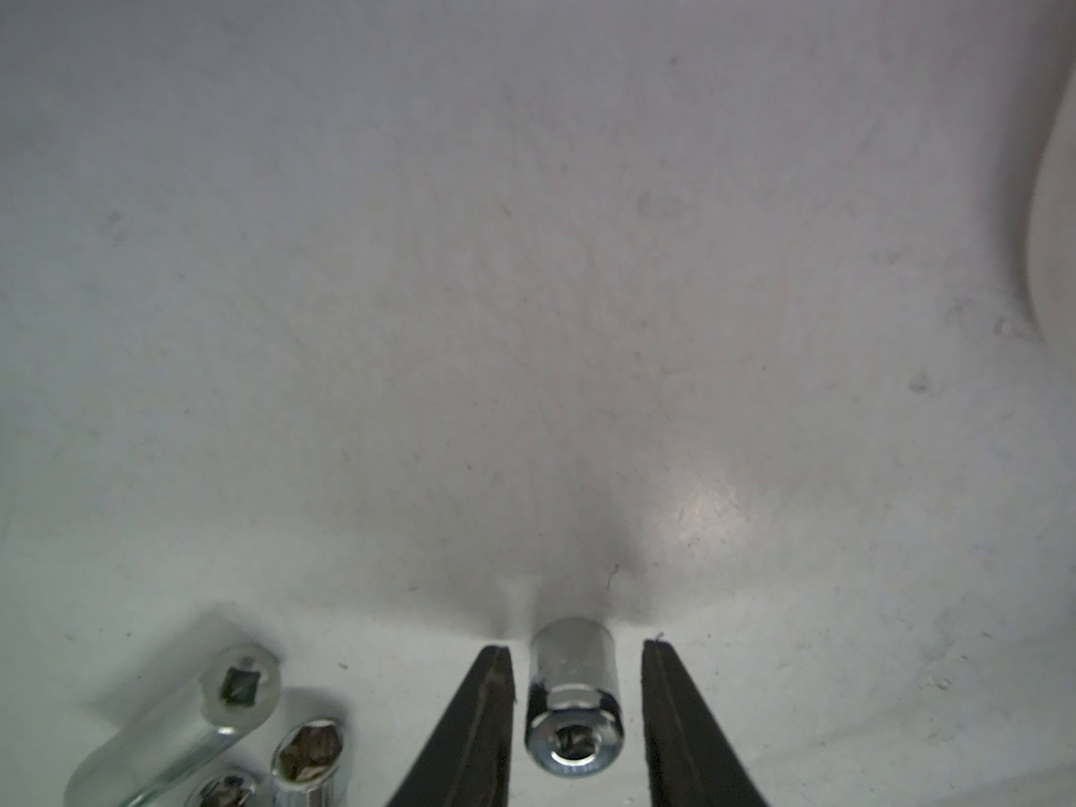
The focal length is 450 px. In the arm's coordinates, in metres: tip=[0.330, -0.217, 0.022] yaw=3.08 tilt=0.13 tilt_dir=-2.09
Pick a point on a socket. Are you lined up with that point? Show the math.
Socket: pixel (572, 699)
Where the gripper would land: (559, 659)
Error right in the picture: about 0.002 m
Error up in the picture: about 0.000 m
Picture right, in the arm's axes = (cos(yaw), sin(yaw)) = (cos(3.08), sin(3.08)) = (-0.998, 0.062)
Picture up, in the arm's axes = (-sin(yaw), cos(yaw)) = (-0.062, -0.998)
Move = error right * picture right + error up * picture up = 0.002 * (-0.998, 0.062) + 0.000 * (-0.062, -0.998) = (-0.002, 0.000) m
Goal = tip + move = (0.330, -0.217) + (-0.002, 0.000) = (0.328, -0.217) m
Distance to move = sqrt((-0.002)^2 + 0.000^2) = 0.002 m
Lined up (within 0.02 m)? 0.002 < 0.02, so yes
